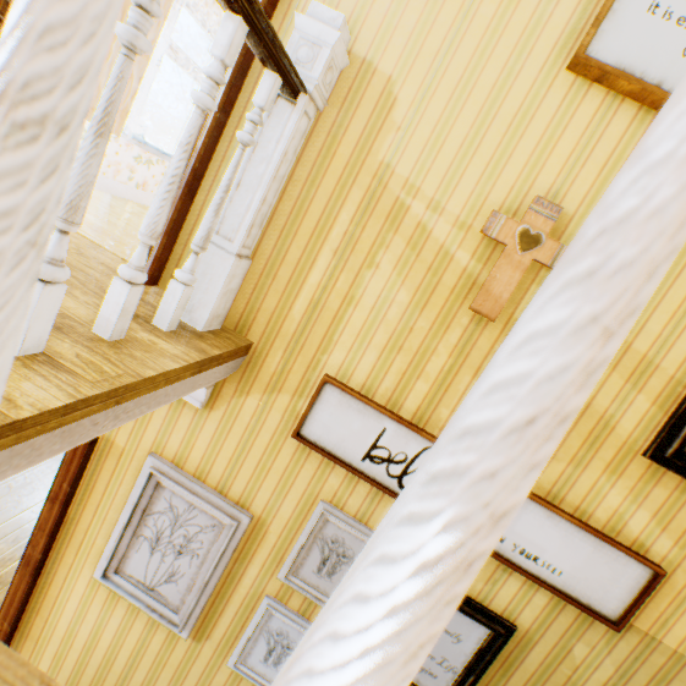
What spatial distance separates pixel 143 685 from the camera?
2.75 meters

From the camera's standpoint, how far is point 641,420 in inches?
76.7

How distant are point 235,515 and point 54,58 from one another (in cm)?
254

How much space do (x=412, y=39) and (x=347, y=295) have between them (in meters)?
1.31

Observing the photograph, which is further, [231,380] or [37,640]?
[37,640]

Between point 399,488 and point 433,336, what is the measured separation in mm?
868

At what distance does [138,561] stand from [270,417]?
137cm

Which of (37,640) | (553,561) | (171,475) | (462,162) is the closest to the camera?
(462,162)

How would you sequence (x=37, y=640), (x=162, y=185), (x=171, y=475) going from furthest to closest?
(x=37, y=640) → (x=171, y=475) → (x=162, y=185)

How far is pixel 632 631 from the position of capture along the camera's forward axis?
2.10 m

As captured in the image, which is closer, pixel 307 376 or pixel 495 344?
pixel 495 344

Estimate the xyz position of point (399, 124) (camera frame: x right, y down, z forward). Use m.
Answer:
(0.29, -1.12, 1.97)

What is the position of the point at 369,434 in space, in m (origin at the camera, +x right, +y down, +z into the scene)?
(0.15, 0.51, 2.19)

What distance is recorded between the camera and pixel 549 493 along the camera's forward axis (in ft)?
6.82

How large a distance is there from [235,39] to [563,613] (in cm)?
305

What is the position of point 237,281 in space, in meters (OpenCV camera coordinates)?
(-0.56, -0.33, 2.10)

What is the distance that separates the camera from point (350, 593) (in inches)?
9.2

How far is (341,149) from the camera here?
2.04 meters

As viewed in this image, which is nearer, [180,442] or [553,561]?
[553,561]

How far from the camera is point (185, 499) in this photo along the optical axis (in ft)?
8.12

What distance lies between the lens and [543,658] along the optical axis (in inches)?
86.9

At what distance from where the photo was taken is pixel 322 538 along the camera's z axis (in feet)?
7.70

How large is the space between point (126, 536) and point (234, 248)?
2013 mm
